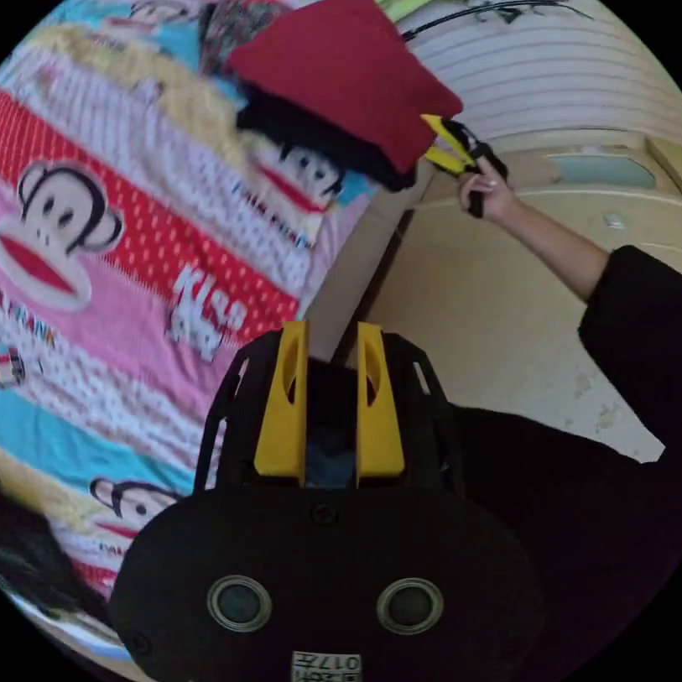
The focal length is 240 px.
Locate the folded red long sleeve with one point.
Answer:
(345, 70)

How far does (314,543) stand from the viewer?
0.139ft

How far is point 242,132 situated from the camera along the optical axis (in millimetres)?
208

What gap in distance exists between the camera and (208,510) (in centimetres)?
4.5

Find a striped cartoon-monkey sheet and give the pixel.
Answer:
[97, 254]

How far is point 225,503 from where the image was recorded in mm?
47

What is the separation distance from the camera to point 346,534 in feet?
0.14

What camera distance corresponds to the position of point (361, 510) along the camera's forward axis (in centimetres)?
4.9

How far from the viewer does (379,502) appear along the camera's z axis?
50 mm

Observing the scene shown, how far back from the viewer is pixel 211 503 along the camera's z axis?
0.05m
